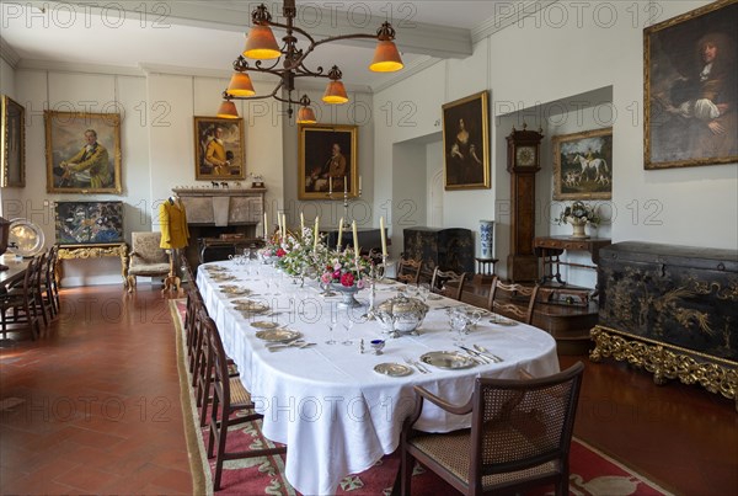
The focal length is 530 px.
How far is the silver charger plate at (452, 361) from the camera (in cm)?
237.3
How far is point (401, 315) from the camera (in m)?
2.779
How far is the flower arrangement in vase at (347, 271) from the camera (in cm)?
352.9
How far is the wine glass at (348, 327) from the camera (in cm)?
298.8
